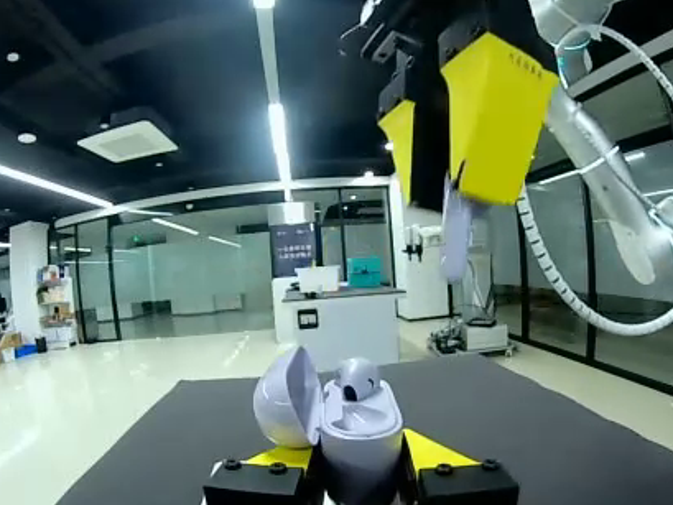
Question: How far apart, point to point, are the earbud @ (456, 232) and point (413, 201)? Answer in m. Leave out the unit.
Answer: 0.03

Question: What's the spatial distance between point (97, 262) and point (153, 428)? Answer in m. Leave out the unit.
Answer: 5.61

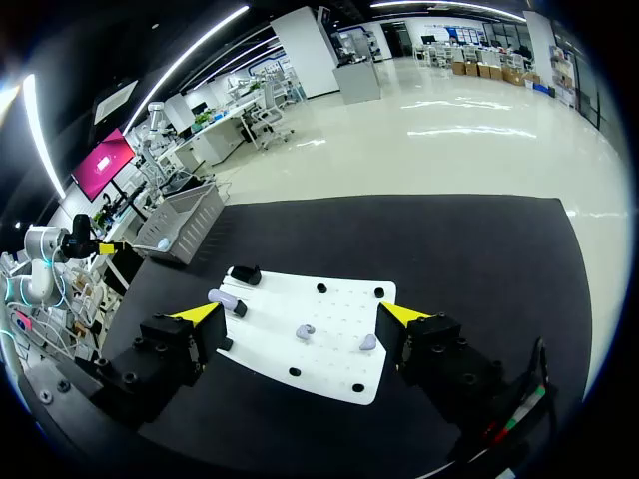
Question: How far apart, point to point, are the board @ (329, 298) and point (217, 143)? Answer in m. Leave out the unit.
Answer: 4.16

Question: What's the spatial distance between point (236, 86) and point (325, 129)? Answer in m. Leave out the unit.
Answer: 3.01

